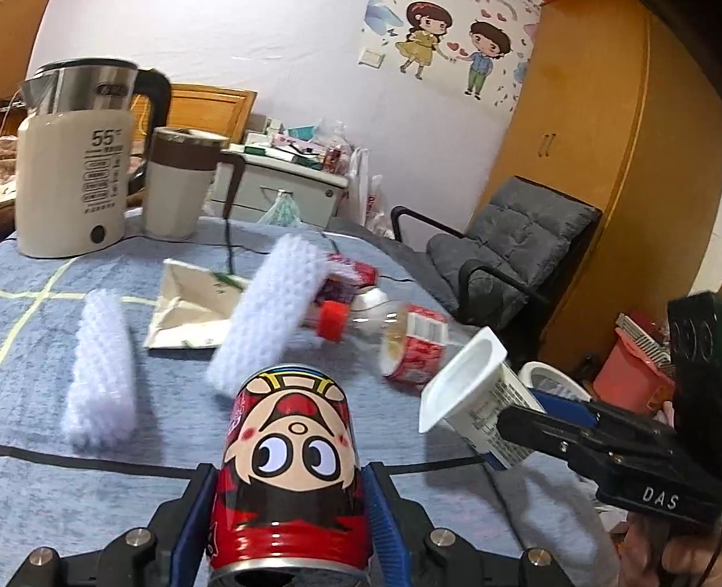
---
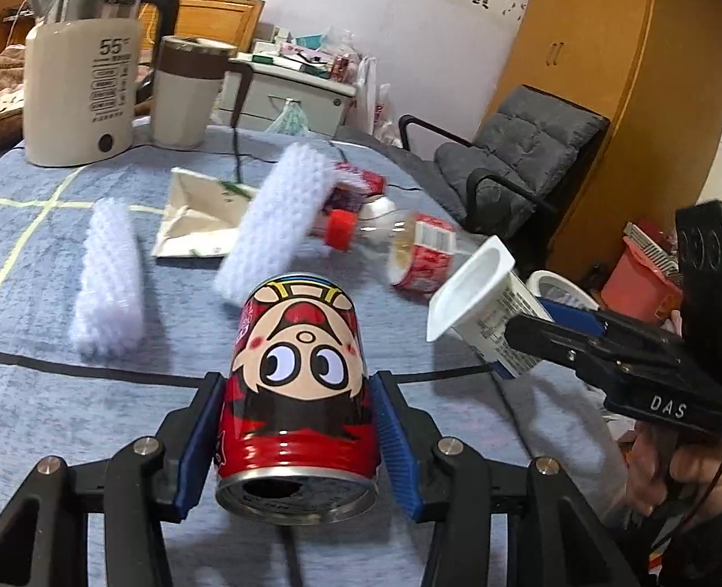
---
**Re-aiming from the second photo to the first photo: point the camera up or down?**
up

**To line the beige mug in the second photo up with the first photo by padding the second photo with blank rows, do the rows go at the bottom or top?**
top

